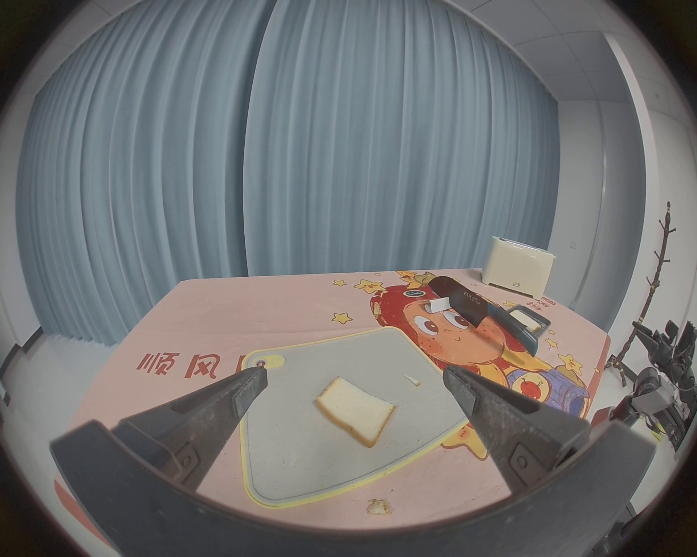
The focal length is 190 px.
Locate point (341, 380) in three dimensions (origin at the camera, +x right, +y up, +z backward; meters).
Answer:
(-0.009, -0.120, -0.207)

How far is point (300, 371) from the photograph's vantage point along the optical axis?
22.6 centimetres

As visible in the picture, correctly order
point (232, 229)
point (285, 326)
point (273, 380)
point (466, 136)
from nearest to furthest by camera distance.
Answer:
1. point (273, 380)
2. point (285, 326)
3. point (232, 229)
4. point (466, 136)

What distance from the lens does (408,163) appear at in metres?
0.94

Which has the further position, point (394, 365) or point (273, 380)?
point (394, 365)

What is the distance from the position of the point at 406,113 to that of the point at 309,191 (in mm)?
711

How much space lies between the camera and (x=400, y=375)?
23.0 centimetres

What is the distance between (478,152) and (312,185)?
1177mm

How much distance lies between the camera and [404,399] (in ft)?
0.64

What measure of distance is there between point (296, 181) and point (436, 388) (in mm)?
983

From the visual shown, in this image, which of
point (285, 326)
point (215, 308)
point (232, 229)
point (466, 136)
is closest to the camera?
point (285, 326)

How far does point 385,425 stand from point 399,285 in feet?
1.26

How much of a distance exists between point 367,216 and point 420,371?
0.90 meters

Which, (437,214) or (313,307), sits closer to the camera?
(313,307)

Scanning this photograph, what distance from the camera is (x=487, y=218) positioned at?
1.25 metres

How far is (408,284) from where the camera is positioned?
519 mm

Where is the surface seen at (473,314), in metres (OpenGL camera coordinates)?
(0.252, -0.071, -0.338)

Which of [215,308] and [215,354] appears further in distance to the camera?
[215,308]

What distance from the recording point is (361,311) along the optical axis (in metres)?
0.38

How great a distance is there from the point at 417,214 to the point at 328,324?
996 millimetres

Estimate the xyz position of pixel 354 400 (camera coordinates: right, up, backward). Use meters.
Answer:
(0.007, -0.131, -0.183)

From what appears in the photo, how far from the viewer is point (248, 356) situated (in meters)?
0.24

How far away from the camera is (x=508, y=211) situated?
50.10 inches
